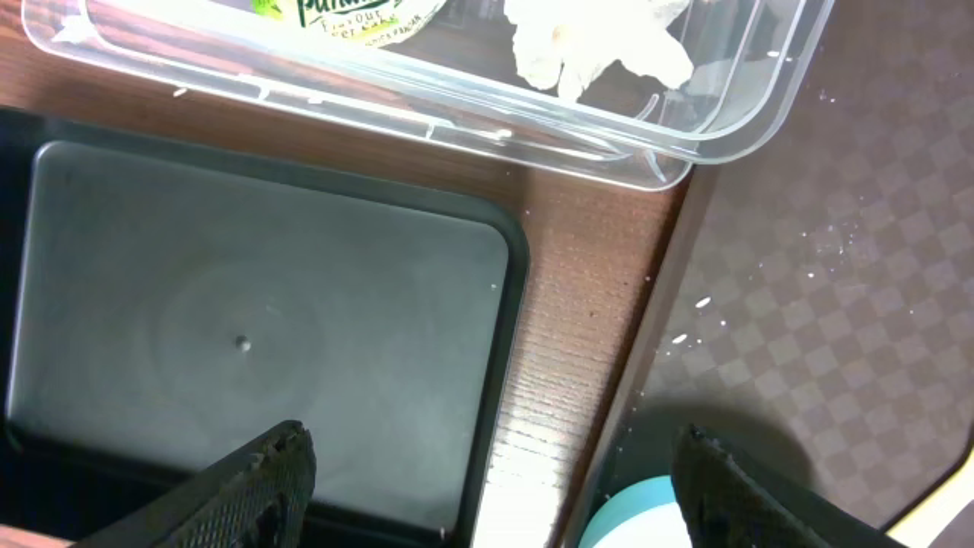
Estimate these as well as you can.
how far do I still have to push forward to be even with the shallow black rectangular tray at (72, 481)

~111 millimeters

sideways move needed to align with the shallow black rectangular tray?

219 millimeters left

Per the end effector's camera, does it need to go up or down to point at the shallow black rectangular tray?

down

